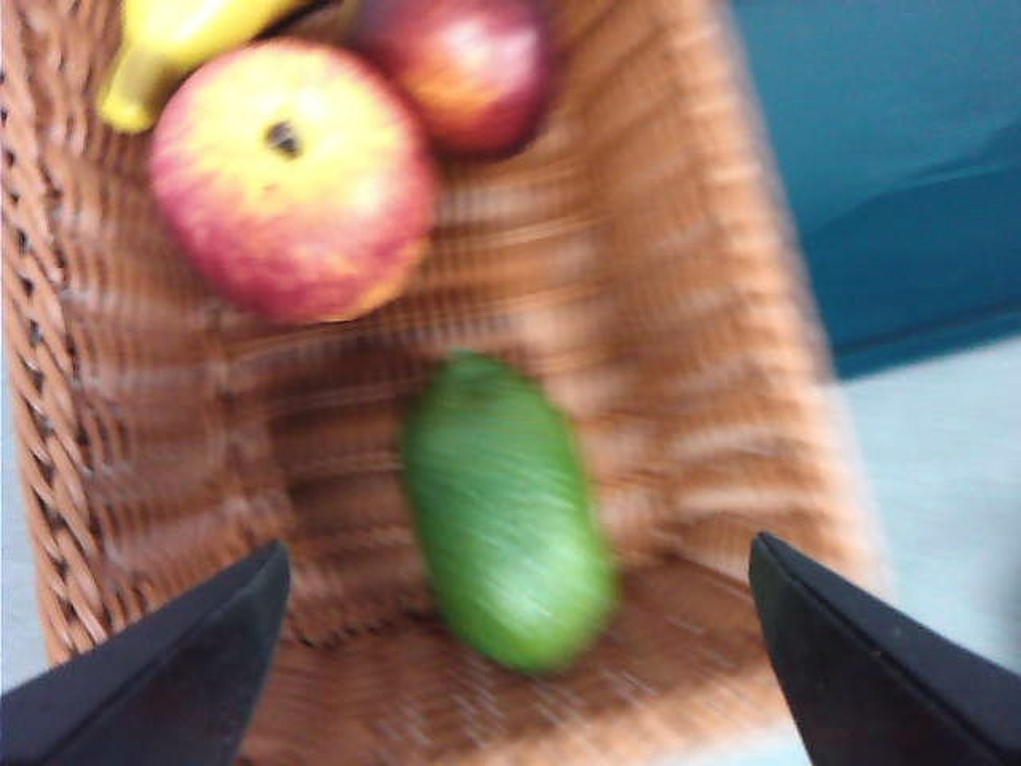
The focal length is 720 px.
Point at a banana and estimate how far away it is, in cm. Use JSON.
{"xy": [166, 48], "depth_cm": 20.1}
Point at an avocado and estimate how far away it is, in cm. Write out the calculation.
Location: (506, 509)
Endpoints: (456, 353), (552, 671)
Apparent span = sqrt((552 - 456)^2 + (671 - 353)^2) = 332 px
Actual span ≈ 9.0 cm
Depth = focal length * actual span / apparent span = 720 * 9.0 / 332 = 19.5 cm
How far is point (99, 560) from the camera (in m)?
0.171
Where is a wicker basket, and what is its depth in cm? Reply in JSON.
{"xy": [672, 318], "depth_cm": 22.9}
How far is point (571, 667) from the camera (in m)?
0.197
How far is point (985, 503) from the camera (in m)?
0.264
